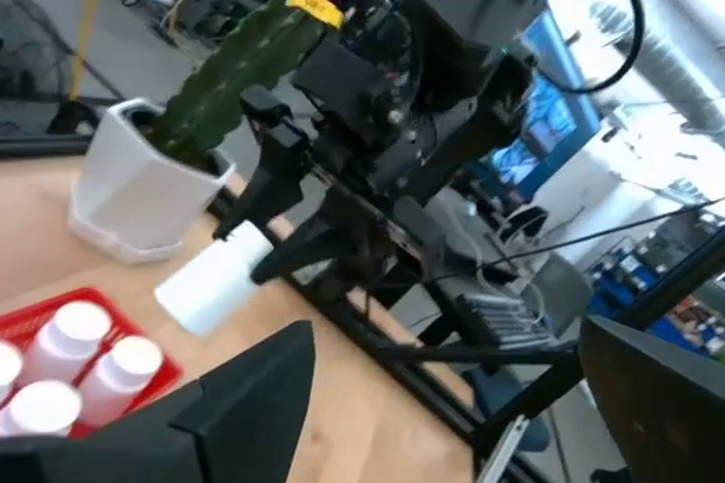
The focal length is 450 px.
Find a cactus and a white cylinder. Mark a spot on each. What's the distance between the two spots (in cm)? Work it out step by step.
Cactus: pixel (262, 50), depth: about 44.3 cm
White cylinder: pixel (126, 367), depth: about 33.6 cm
Difference across the image: about 29.6 cm
Depth difference = 44.3 - 33.6 = 10.7 cm
Straight-line distance = sqrt(difference across the image^2 + depth difference^2) = sqrt(29.6^2 + 10.7^2) = 31.5 cm
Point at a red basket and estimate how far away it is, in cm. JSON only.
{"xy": [13, 327], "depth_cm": 32.9}
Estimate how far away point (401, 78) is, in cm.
25.0
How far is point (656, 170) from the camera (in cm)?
506.0
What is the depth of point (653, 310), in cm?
65.7
